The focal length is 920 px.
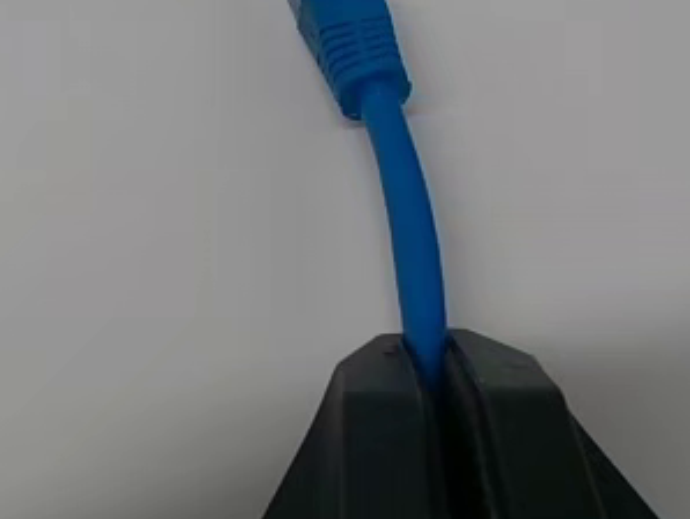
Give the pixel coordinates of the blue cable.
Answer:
(404, 223)

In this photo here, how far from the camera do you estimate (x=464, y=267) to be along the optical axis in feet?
0.38

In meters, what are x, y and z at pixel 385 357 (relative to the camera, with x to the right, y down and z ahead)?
(0.004, 0.010, 0.088)

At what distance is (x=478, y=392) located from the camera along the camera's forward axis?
0.255ft

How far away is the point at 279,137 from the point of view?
0.12 meters

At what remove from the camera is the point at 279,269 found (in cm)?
11.4

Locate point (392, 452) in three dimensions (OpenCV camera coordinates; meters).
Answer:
(0.004, 0.015, 0.071)

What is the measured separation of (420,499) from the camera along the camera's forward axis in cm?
6.7

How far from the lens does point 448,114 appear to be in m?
0.13

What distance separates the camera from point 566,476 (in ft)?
0.23

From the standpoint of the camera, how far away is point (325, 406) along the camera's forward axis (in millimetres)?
80
